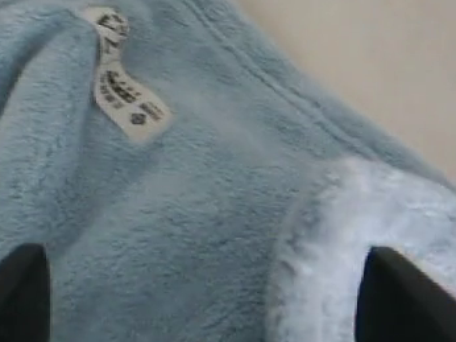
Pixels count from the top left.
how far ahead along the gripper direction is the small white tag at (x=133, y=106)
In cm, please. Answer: 13.0 cm
